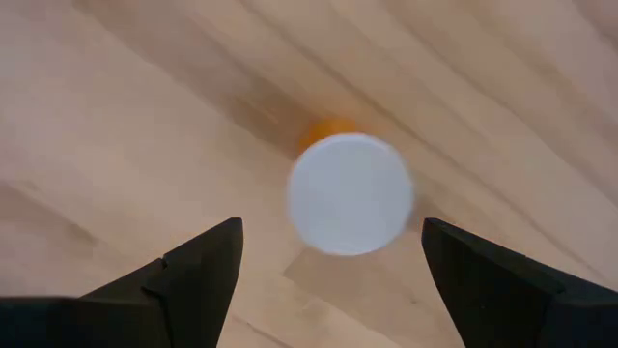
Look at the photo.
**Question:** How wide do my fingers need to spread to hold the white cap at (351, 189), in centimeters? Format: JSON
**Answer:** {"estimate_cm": 4.4}

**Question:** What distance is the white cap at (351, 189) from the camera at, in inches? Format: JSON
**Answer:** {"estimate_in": 4.3}

